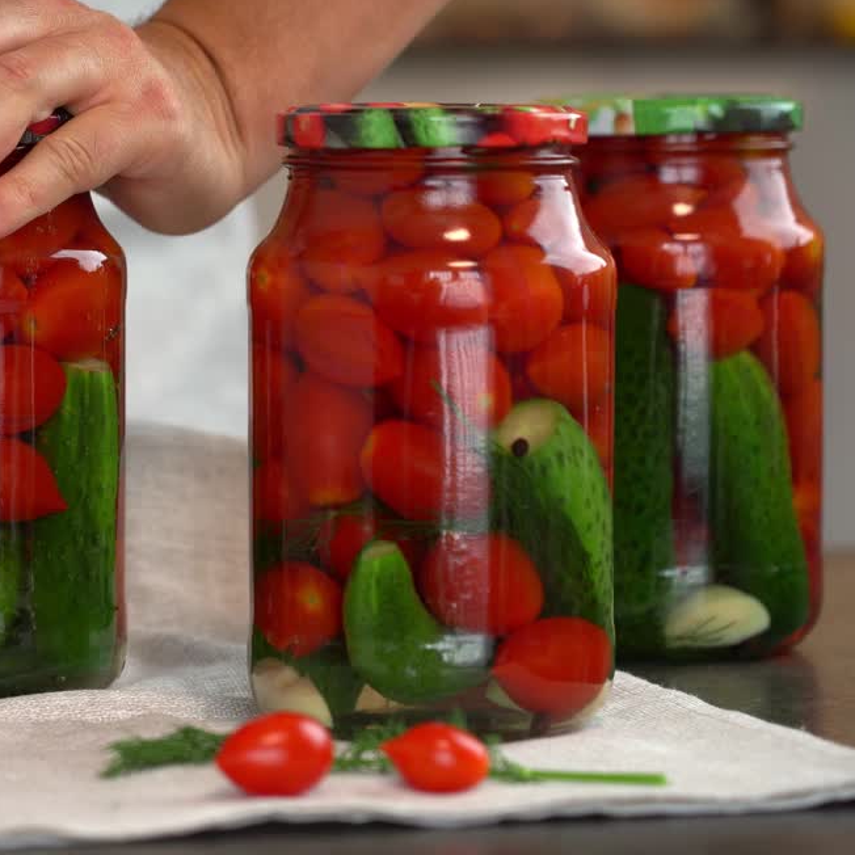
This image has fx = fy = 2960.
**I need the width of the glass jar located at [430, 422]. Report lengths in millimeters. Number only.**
97

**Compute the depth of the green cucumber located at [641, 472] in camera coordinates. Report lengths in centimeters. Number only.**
93.4

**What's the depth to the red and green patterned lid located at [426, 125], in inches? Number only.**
31.5

